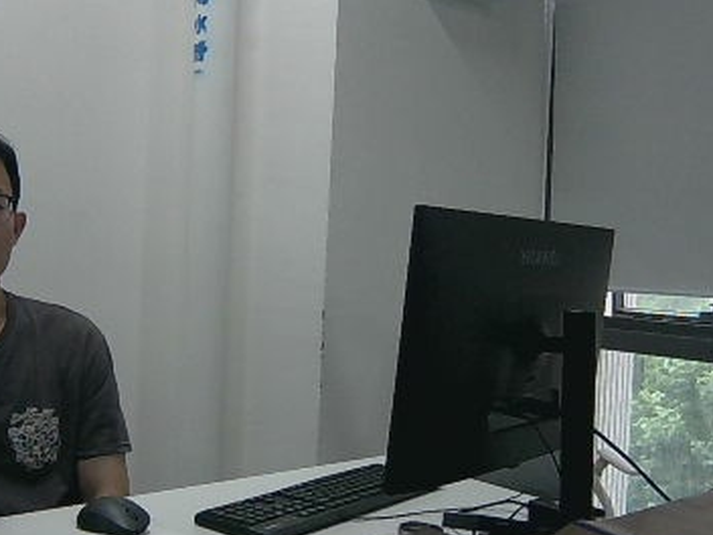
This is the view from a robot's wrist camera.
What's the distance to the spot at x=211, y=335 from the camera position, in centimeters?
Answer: 261.4 cm
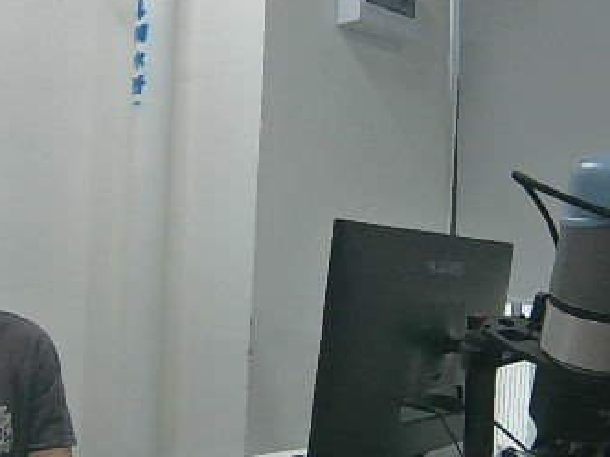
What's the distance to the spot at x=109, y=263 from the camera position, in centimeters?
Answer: 272.7 cm
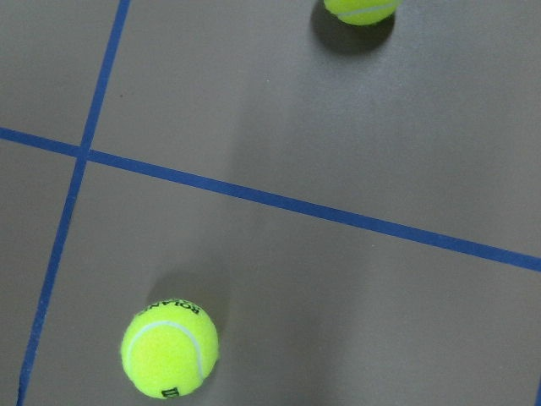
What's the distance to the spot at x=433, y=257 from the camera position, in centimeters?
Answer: 30.5 cm
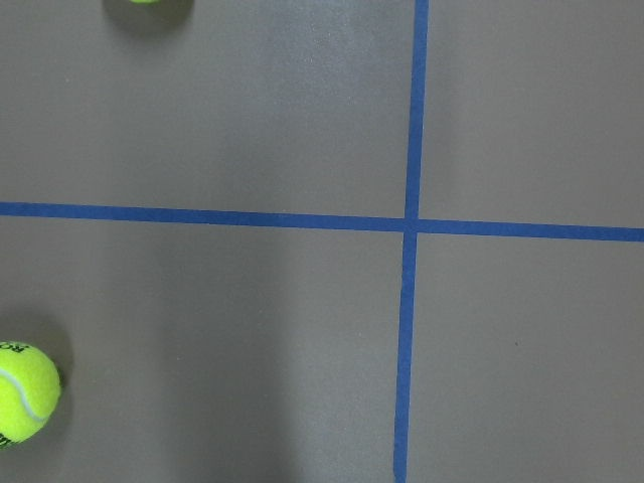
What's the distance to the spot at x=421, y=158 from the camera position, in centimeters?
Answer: 34.1 cm
